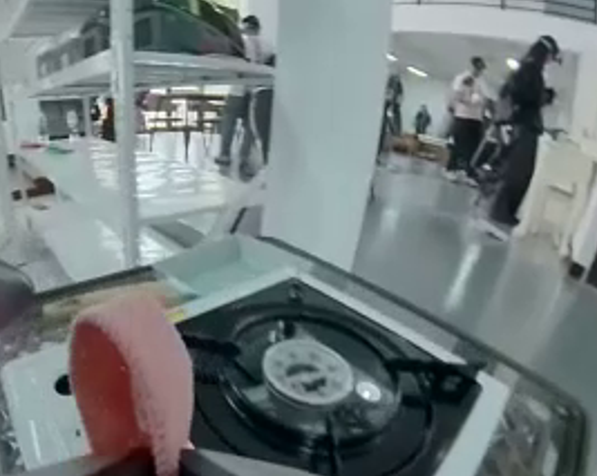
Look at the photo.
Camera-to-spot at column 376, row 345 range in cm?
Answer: About 28.9 cm
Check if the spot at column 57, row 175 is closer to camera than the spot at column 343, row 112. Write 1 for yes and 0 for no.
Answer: 0
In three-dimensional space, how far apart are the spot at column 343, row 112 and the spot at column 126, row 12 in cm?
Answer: About 58.5 cm
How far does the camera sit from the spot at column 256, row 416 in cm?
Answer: About 19.5 cm
